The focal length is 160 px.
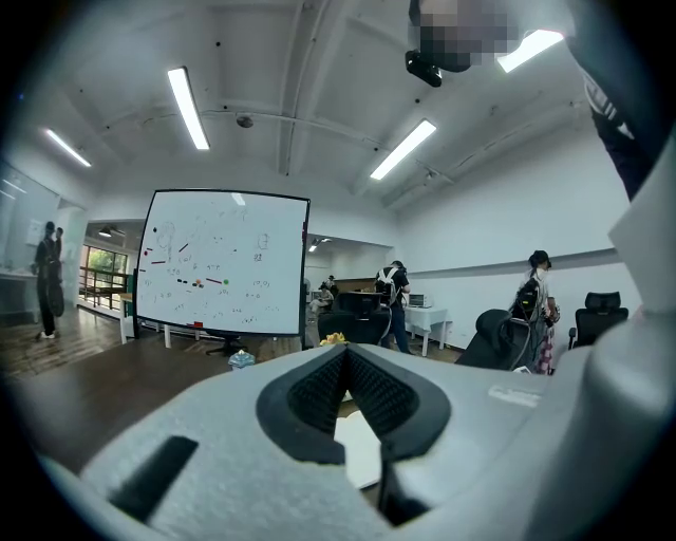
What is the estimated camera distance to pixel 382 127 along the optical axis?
6.138 ft

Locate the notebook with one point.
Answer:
(359,445)

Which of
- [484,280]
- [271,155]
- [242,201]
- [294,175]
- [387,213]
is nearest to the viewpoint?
[242,201]

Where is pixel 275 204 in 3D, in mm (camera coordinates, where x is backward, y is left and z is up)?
(-941, 428, 409)

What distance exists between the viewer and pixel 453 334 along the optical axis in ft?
7.617

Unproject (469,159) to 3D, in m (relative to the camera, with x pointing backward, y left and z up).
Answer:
(-1.777, -1.975, 1.690)

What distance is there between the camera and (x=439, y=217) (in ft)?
8.903

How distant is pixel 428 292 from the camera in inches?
115.77

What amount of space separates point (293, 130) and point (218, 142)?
1.575 m

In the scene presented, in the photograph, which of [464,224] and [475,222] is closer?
[475,222]

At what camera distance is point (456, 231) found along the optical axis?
239.5cm

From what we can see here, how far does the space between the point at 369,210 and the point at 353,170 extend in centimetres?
98.8

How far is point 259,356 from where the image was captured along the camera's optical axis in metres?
1.918

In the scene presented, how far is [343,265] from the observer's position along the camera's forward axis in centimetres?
587.7

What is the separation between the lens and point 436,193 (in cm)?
275.8

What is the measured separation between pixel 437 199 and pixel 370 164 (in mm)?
1493

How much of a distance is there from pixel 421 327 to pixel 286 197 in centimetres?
248.5

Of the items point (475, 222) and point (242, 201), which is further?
point (475, 222)
